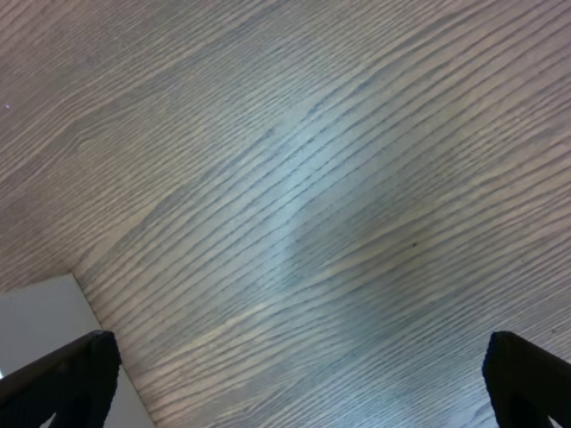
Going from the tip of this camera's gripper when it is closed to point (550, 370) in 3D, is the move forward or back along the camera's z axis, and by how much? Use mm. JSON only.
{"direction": "back", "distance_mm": 25}

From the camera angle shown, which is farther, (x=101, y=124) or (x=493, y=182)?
(x=101, y=124)

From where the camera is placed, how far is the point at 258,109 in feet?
1.057

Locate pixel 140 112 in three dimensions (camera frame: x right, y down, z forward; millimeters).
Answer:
(-125, -88, 337)

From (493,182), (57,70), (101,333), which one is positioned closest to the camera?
(101,333)

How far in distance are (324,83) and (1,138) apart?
0.972ft

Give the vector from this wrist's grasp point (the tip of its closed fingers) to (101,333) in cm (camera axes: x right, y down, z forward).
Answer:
(-4.6, -0.6, -0.3)

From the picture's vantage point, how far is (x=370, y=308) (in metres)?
0.317

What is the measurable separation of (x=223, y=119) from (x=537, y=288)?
289mm

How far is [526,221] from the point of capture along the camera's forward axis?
297 mm

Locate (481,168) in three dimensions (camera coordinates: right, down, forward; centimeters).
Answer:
(15.5, -3.6, 30.0)

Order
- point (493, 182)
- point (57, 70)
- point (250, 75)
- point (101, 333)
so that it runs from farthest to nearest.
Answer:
point (57, 70)
point (250, 75)
point (493, 182)
point (101, 333)

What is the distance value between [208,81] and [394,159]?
0.168 metres

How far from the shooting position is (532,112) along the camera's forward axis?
0.960ft

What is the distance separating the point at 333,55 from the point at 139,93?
0.169 m

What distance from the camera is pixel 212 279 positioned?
335mm

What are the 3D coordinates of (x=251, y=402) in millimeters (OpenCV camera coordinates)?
(-29, 164, 335)

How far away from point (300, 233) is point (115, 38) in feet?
0.764

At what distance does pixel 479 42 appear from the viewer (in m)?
0.295

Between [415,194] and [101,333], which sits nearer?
[101,333]

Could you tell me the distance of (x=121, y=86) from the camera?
33.8 cm

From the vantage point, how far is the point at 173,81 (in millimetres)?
331

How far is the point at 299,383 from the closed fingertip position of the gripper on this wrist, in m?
0.259

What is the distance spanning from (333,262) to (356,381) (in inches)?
4.02

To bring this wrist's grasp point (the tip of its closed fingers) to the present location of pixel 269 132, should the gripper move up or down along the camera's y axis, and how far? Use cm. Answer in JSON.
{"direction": "up", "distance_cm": 10.2}

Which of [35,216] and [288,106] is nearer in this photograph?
[288,106]

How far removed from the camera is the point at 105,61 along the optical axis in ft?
1.111
